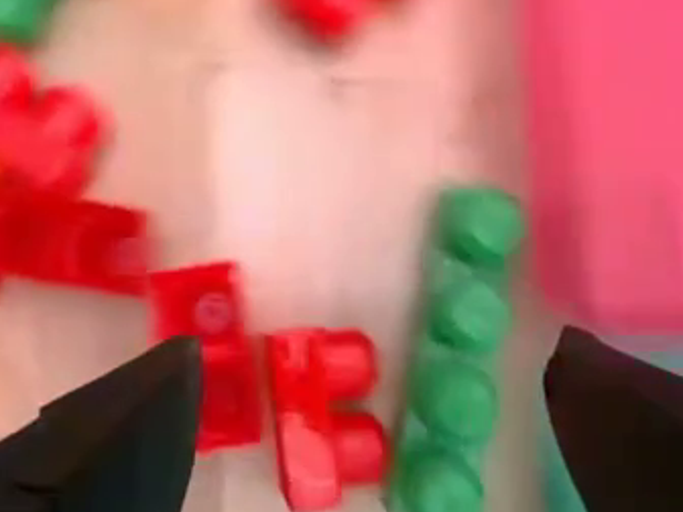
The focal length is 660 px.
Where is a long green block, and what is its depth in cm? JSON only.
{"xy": [458, 358], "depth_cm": 23.3}
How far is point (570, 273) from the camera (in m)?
0.265
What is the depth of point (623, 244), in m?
0.268
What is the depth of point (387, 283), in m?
0.267
